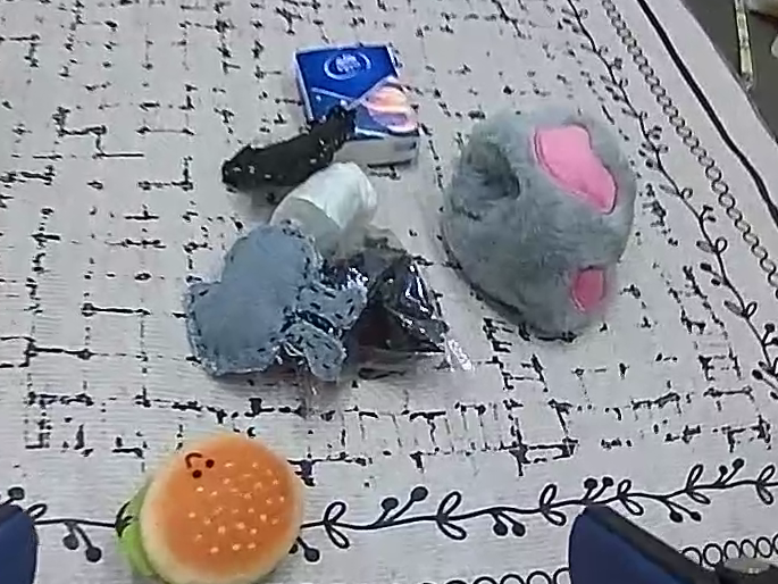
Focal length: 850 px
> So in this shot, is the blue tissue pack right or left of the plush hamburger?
right
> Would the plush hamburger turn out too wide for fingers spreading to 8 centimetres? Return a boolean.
false
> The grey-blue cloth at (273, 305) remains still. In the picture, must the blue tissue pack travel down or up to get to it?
down
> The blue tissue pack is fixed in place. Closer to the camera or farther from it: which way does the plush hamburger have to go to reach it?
farther
